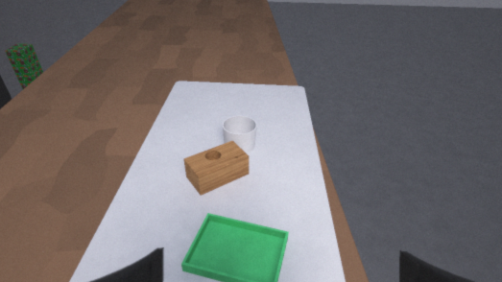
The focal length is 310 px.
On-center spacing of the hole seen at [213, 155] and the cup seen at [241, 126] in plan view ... 93 mm
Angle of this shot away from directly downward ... 54 deg
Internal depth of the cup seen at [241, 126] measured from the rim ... 43 mm
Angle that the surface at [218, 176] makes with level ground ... 90 deg
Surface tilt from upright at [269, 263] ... 90 deg
